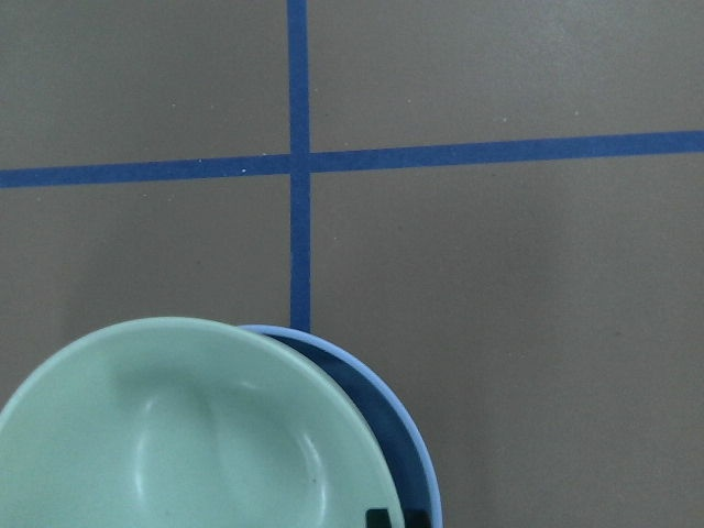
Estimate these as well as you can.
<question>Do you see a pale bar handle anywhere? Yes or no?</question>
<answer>No.</answer>
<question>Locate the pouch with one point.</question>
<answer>I'd need a view that shows the pouch, and this one doesn't.</answer>
<question>How much is the distance from pixel (155, 234) to pixel (474, 487) in centimetres? Round it. Reply in plain English.</question>
<answer>The actual distance between pixel (155, 234) and pixel (474, 487) is close to 20 cm.</answer>
<question>Locate the green bowl with one point.</question>
<answer>(186, 441)</answer>
